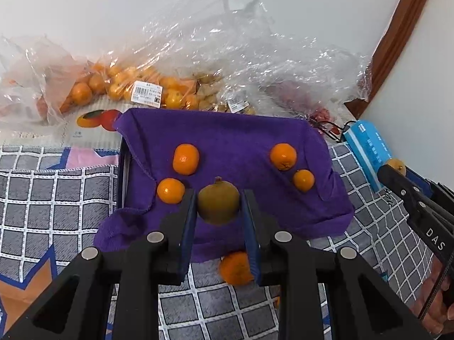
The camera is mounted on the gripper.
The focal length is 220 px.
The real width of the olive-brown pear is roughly 25 mm.
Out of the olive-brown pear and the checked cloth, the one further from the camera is the checked cloth.
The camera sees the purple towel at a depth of 362 mm.
